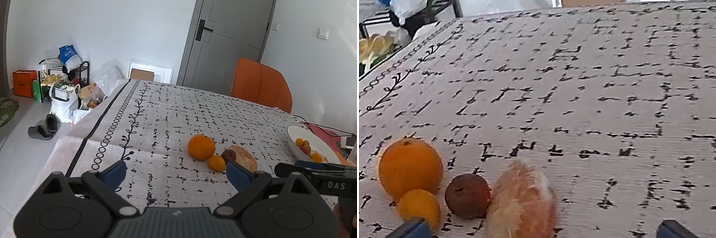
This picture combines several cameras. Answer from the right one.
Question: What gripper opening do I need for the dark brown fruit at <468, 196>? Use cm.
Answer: 2.7 centimetres.

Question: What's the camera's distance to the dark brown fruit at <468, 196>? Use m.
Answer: 0.245 metres.

